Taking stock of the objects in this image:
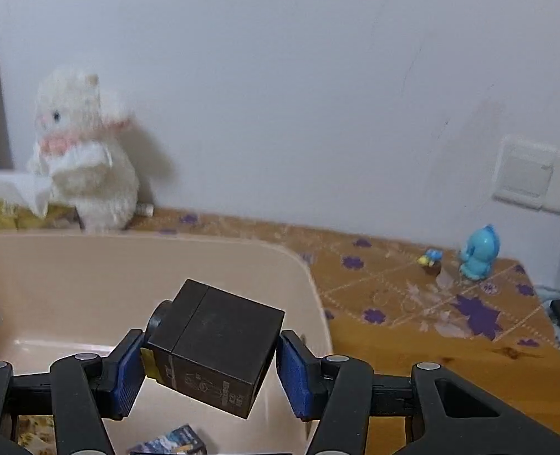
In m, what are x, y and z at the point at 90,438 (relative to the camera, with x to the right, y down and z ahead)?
(-0.031, 0.035, 0.057)

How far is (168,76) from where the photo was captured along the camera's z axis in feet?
1.672

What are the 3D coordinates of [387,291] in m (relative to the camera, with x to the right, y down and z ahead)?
(0.123, 0.070, 0.454)

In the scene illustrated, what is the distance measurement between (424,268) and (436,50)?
0.877ft

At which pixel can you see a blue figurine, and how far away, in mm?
(479, 255), 469 mm

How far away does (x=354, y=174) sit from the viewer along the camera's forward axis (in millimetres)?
534

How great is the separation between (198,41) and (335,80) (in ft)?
0.581

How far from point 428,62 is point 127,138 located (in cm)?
42.1

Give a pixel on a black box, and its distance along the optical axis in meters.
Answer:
(216, 349), 0.113 meters

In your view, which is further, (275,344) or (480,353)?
(480,353)

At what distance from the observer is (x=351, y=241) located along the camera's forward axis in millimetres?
544

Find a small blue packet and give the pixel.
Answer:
[174, 440]

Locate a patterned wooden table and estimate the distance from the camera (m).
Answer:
[410,289], 0.459 m

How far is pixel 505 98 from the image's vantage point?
0.453 m

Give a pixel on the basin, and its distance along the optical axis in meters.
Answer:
(115, 243), 0.294 meters

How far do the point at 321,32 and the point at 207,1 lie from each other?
145mm

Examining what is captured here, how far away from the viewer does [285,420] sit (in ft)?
0.873

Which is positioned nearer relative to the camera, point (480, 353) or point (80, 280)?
point (80, 280)

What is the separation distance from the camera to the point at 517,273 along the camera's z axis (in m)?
0.505

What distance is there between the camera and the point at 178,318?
118 millimetres

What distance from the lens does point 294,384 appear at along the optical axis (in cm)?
10.4

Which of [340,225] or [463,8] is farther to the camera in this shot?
[340,225]
